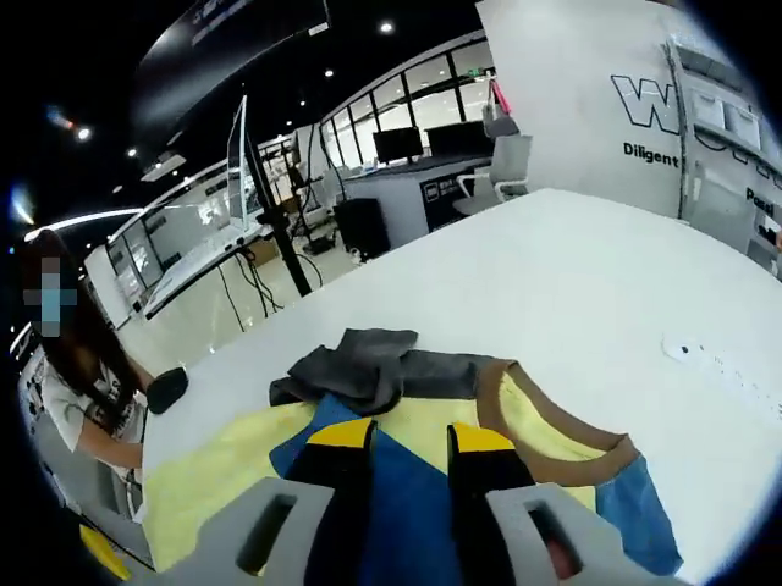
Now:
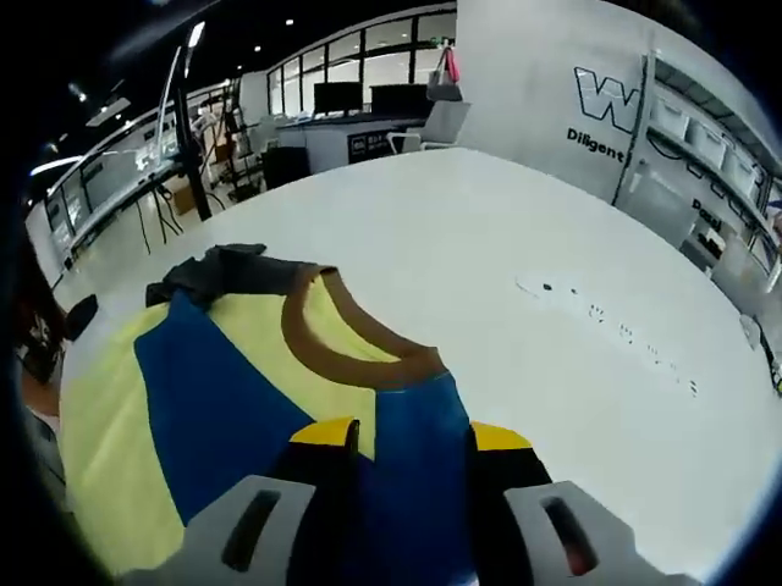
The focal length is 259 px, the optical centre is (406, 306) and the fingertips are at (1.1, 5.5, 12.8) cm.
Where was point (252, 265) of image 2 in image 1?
[416, 363]
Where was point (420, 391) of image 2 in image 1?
[624, 477]
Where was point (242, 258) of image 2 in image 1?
[404, 355]
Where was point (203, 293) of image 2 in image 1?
[379, 406]
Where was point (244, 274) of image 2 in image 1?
[411, 373]
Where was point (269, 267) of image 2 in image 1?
[438, 365]
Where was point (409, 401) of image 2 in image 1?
[617, 488]
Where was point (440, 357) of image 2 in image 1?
[631, 441]
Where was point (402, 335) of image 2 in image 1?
[599, 427]
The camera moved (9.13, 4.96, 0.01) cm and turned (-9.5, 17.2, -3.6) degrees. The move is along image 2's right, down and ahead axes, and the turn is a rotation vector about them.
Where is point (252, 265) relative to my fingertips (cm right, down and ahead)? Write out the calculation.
Match in image 1: (416, 363)
Lens distortion: too large to triangulate
Depth ≈ 21.7 cm
Right of the camera ≈ -15.0 cm
Down from the camera ≈ -4.0 cm
From the fingertips = (right, down, depth) - fingertips = (-15.0, -4.0, 21.7) - (1.1, 5.5, 12.8) = (-16.1, -9.5, 8.9) cm
Between the fingers? no
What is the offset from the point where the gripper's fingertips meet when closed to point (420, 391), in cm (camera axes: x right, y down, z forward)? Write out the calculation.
Match in image 1: (624, 477)
Lens distortion: too large to triangulate
Depth ≈ 14.7 cm
Right of the camera ≈ 0.9 cm
Down from the camera ≈ 5.0 cm
From the fingertips = (right, down, depth) - fingertips = (0.9, 5.0, 14.7) - (1.1, 5.5, 12.8) = (-0.2, -0.5, 1.9) cm
Between the fingers? no
